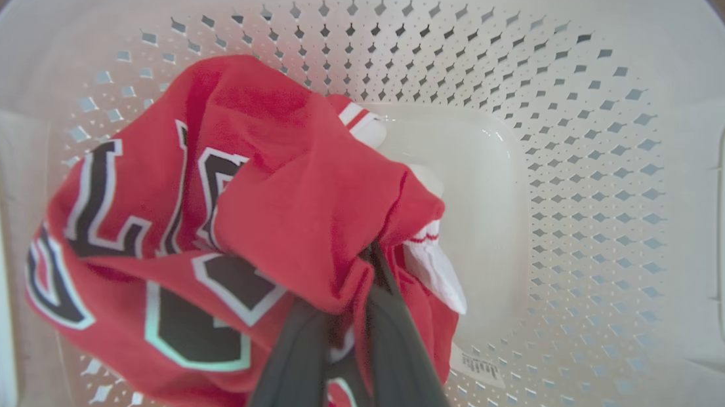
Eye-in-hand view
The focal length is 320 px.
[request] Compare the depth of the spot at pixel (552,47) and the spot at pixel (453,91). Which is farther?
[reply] I'd go with the spot at pixel (453,91).
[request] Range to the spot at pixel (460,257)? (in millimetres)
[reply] Approximately 243 mm.
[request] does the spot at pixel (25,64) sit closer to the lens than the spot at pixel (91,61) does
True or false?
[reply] true
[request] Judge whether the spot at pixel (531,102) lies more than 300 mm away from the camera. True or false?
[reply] false
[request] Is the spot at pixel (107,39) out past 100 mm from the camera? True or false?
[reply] true
